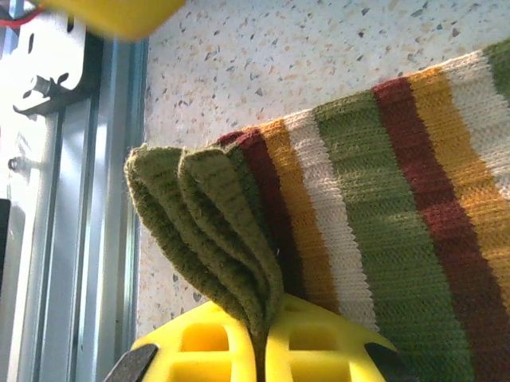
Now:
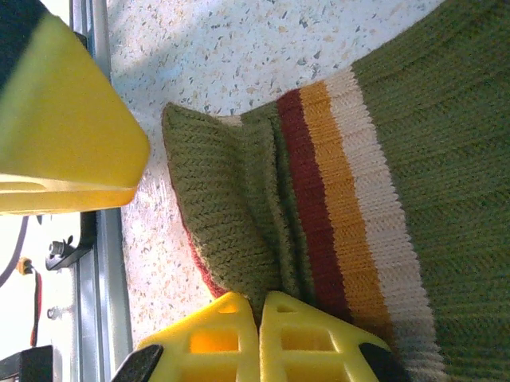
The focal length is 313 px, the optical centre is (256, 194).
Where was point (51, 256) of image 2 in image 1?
[26, 94]
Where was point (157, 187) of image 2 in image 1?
[214, 33]
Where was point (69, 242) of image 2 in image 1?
[60, 81]
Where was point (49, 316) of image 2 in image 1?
[10, 166]
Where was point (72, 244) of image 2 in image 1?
[64, 84]
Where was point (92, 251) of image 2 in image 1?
[90, 100]
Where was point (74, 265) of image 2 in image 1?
[55, 116]
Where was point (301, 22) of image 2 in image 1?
out of view
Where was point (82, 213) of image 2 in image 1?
[87, 49]
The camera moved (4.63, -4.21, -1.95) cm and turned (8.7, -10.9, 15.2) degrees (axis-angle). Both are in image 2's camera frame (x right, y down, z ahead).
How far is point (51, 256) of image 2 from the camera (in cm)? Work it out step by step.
Same point in image 1: (26, 94)
Lens distortion: small
Without the rotation = (26, 94) rotated by (-8.7, 10.9, -15.2) degrees = (101, 199)
Parallax in y = 199 − 256 = -57 px
Pixels from centre = 199 − 194 = 5 px
Depth = (focal length × move down − pixels from centre × move ahead) ÷ parallax = (313 × (-4.21) − 5 × (-1.95)) ÷ (-57) = (-1317.73 − (-9.75)) ÷ (-57) = -1307.98 ÷ (-57) = 22.9 cm
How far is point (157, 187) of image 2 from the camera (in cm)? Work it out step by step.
Same point in image 1: (214, 33)
Lens distortion: small
Without the rotation = (214, 33) rotated by (-8.7, 10.9, -15.2) degrees = (242, 98)
Parallax in y = 98 − 187 = -89 px
Pixels from centre = 98 − 194 = -96 px
Depth = (focal length × move down − pixels from centre × move ahead) ÷ parallax = (313 × (-4.21) − (-96) × (-1.95)) ÷ (-89) = (-1317.73 − 187.2) ÷ (-89) = -1504.93 ÷ (-89) = 16.9 cm
